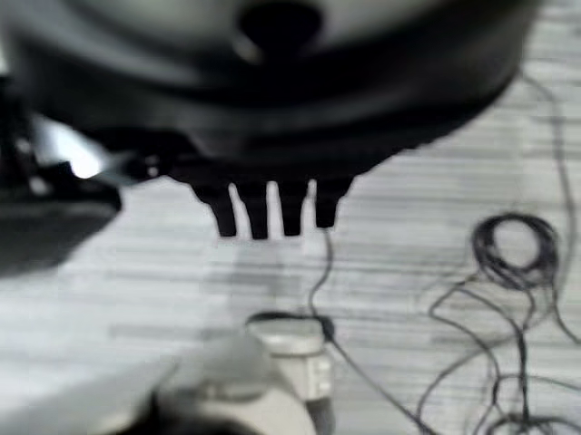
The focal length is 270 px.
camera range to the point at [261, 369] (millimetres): 280
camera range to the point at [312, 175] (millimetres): 78
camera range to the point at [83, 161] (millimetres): 113
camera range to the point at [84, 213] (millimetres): 151
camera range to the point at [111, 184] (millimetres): 128
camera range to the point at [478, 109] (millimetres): 65
